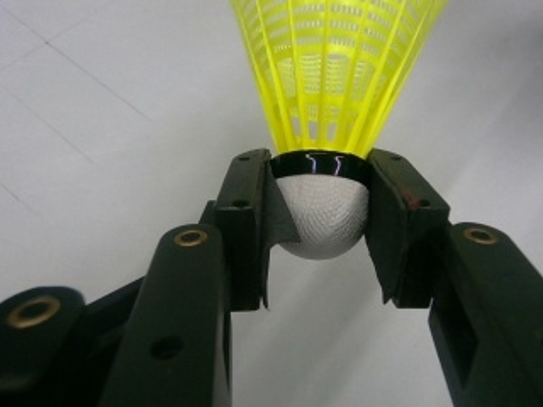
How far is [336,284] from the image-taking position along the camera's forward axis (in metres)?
0.15

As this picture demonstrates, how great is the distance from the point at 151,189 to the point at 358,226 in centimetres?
9.8

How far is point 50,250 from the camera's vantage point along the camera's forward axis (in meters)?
0.15

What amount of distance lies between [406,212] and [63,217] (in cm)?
13.7

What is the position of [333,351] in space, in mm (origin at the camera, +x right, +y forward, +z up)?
(23, 136, -55)

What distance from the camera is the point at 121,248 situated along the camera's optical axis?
0.15m

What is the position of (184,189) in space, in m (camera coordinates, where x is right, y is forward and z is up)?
(-0.037, 0.161, 0.006)

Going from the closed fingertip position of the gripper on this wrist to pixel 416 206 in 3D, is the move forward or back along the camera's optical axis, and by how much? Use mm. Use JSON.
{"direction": "back", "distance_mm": 31}

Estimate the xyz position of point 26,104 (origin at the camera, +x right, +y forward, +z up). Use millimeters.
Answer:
(-113, 177, 46)

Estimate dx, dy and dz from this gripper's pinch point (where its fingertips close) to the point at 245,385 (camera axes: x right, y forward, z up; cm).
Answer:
(-2.2, 2.4, -6.9)

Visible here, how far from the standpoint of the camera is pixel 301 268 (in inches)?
5.84

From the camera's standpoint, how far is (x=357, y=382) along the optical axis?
0.13 metres

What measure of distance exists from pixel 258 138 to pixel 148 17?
9.6 cm

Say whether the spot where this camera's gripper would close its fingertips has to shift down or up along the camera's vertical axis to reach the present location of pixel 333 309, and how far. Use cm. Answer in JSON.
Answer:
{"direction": "down", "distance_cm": 4.6}

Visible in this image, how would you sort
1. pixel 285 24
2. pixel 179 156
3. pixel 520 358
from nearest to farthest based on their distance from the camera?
pixel 520 358 < pixel 285 24 < pixel 179 156

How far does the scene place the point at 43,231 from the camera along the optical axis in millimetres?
152

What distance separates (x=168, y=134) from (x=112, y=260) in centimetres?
6.1

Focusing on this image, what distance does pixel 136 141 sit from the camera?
0.17 metres

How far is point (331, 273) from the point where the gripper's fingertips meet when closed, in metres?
0.05

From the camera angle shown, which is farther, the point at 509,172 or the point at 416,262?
the point at 509,172

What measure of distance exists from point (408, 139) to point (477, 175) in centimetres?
3.7

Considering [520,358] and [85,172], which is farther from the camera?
[85,172]

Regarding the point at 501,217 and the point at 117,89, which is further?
the point at 117,89

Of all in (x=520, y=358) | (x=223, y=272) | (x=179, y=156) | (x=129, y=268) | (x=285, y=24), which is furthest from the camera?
(x=179, y=156)

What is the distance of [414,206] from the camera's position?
0.250 ft

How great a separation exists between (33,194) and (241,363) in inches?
4.34

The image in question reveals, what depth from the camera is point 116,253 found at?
14.9 centimetres
